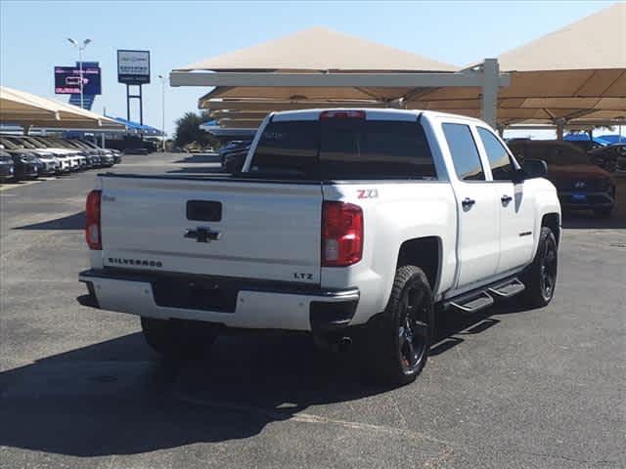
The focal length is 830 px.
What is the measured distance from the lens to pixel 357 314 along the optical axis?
5102 mm

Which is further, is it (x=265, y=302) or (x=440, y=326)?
(x=440, y=326)

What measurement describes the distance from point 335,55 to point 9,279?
1206 cm

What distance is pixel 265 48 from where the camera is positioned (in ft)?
68.4

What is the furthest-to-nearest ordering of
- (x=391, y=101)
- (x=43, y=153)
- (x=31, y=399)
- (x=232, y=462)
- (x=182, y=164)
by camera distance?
1. (x=182, y=164)
2. (x=43, y=153)
3. (x=391, y=101)
4. (x=31, y=399)
5. (x=232, y=462)

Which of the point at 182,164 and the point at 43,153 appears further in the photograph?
the point at 182,164

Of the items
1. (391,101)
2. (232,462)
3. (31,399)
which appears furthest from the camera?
(391,101)

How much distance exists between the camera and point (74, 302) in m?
8.79

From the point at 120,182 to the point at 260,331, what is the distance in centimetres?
137

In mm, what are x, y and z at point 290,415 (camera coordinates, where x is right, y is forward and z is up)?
(-146, 5246, -1150)

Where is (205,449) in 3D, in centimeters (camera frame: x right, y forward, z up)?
(-60, 465, -121)

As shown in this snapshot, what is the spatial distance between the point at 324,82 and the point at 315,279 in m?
13.9

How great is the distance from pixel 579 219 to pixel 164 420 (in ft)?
50.1

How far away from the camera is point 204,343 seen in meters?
6.75

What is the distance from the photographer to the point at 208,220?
5.24m

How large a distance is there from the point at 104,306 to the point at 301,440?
1.72 m

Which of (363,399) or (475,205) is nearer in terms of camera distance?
(363,399)

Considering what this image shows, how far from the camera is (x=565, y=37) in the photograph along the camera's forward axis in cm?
2188

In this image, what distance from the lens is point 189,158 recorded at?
69.6 metres

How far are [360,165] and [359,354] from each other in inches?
74.3

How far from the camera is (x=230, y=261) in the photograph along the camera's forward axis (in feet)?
17.1

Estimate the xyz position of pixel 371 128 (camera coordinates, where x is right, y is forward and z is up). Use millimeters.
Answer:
(481, 6840, 877)

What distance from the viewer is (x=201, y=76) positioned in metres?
17.7
